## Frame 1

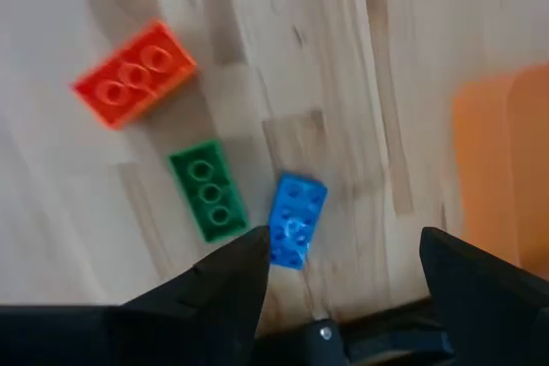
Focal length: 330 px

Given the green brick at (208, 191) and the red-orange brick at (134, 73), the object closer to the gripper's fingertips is the green brick.
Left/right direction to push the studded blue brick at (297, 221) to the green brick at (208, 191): left.
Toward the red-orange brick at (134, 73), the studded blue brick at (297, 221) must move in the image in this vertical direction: up.
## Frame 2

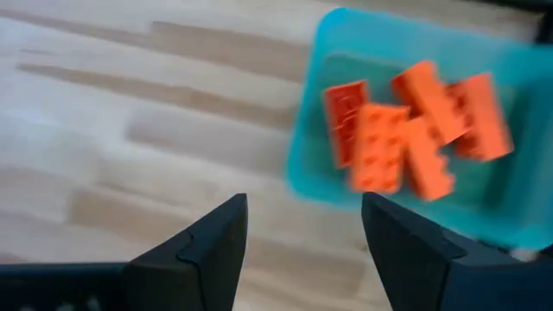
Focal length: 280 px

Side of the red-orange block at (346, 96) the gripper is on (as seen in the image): left
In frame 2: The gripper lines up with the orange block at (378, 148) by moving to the right.
